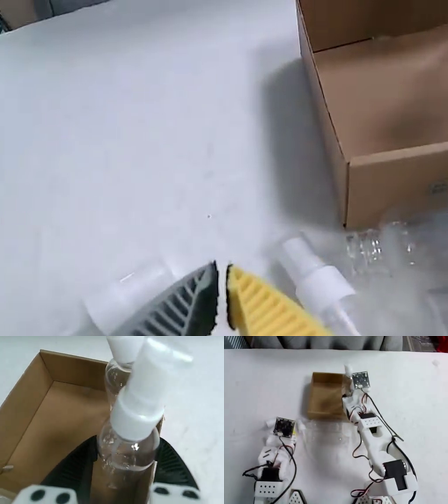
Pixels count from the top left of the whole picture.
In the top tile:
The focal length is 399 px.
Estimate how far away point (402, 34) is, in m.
0.257
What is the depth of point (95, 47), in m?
0.316
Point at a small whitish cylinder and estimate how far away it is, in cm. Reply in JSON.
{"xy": [122, 294], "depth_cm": 19.2}
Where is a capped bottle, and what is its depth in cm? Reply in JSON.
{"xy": [318, 282], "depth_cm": 16.5}
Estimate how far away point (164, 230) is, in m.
0.217
